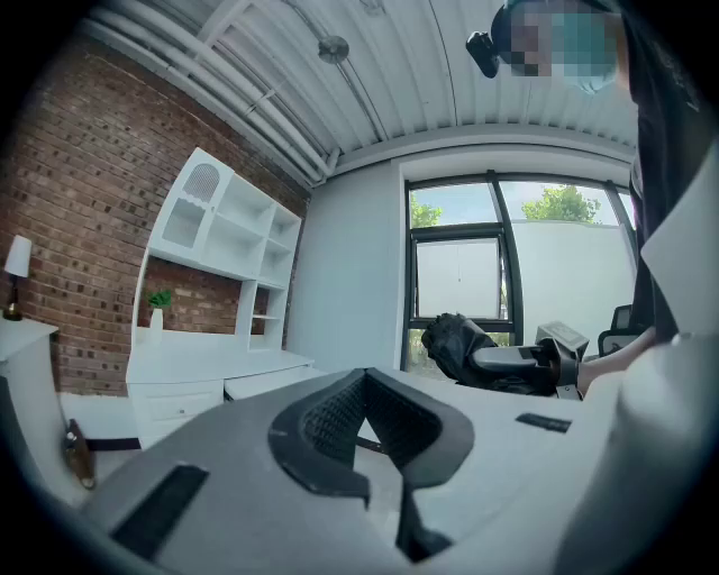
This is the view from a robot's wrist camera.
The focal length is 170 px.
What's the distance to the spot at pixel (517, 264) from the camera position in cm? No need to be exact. ~109 centimeters
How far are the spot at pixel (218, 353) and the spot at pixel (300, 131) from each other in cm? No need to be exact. ~218 centimeters
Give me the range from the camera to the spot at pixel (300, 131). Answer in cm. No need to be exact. ~141 centimeters
